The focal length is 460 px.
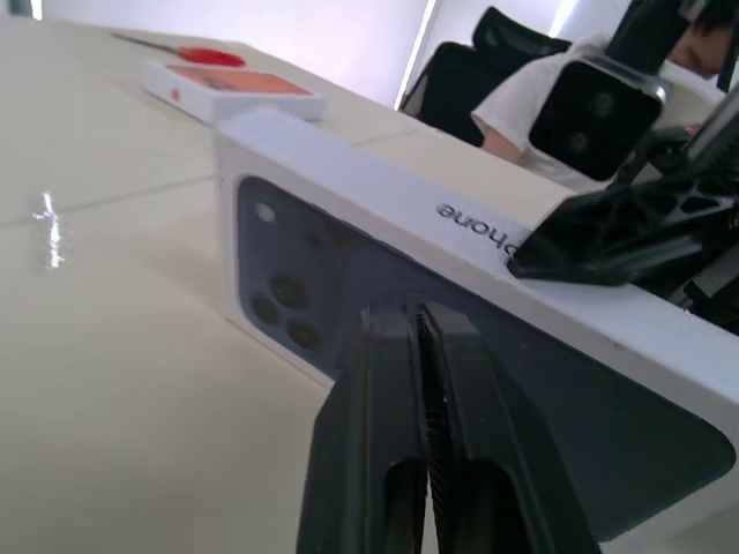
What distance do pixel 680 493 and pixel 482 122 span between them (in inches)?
35.44

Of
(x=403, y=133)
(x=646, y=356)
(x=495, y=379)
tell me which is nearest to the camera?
(x=495, y=379)

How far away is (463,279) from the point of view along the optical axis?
0.13 metres

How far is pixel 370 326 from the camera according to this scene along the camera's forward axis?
0.08 meters

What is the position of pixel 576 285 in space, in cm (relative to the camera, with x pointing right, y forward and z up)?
(5.7, 12.5, -0.2)

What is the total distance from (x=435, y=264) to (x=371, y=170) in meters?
0.04

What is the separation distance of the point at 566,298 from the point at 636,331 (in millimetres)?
19

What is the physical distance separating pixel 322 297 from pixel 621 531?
0.401ft

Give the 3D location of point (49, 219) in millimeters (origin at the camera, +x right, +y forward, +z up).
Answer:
(-172, 241, 32)

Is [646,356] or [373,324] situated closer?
[373,324]

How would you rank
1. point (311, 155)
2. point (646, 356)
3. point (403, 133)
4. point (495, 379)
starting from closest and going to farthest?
point (495, 379), point (646, 356), point (311, 155), point (403, 133)

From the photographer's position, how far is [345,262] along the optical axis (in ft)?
0.49

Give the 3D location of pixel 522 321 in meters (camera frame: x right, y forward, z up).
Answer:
(0.042, 0.125, -0.012)

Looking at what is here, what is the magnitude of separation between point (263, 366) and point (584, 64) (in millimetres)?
175

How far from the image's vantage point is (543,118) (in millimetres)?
180

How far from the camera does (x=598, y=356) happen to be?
0.384 feet

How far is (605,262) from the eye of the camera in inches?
4.72

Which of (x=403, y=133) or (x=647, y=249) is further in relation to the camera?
(x=403, y=133)

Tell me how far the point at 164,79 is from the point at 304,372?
37.1 centimetres

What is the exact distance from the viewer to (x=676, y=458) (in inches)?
4.58

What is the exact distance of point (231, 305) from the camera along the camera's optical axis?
8.07 inches

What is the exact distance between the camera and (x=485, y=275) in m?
0.12

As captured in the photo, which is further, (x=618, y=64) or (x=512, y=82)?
(x=512, y=82)
